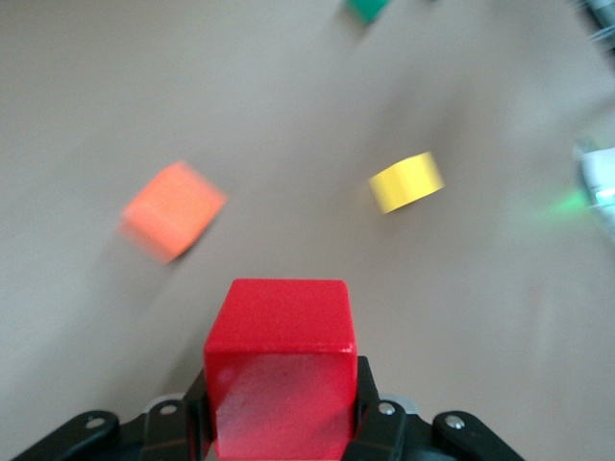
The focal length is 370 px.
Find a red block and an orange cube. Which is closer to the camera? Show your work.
Red block: pixel (281, 351), depth ≈ 11.1 cm
Orange cube: pixel (171, 211), depth ≈ 27.4 cm
Comparison: 11.1 < 27.4
Answer: red block
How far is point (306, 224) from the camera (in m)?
0.390
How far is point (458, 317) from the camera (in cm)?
48.1
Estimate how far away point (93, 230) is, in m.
0.281
